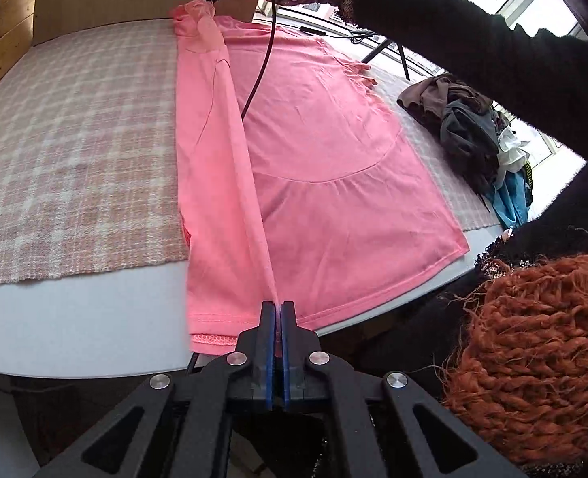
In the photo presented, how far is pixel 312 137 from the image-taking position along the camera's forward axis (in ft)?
0.92

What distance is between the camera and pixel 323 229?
8.87 inches

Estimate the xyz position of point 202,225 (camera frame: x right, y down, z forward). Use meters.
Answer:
(-0.067, -0.010, 0.173)

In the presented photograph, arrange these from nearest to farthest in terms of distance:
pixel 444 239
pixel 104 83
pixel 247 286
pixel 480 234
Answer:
1. pixel 247 286
2. pixel 104 83
3. pixel 444 239
4. pixel 480 234

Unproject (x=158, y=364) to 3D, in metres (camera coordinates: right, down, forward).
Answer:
(-0.091, 0.085, 0.134)

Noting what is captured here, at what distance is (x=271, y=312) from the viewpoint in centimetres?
11.2

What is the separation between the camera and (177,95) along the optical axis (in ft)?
0.74

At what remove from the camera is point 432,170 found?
39.8 centimetres

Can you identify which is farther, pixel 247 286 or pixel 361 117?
pixel 361 117

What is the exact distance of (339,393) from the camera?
0.06 metres

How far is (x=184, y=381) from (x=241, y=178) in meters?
0.13

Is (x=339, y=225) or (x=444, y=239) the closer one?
(x=339, y=225)

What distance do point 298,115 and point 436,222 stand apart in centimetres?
24.8

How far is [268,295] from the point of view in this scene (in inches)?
5.25

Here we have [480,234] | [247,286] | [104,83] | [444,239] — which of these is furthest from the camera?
[480,234]

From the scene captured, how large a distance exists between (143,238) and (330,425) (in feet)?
0.57

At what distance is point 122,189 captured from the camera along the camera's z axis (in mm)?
168

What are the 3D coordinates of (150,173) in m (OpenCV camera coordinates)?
(-0.123, -0.057, 0.184)

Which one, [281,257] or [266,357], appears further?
[281,257]

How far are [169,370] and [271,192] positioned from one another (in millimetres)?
169

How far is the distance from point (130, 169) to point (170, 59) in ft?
0.70

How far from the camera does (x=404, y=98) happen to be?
0.47m

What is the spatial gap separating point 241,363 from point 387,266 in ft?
0.67
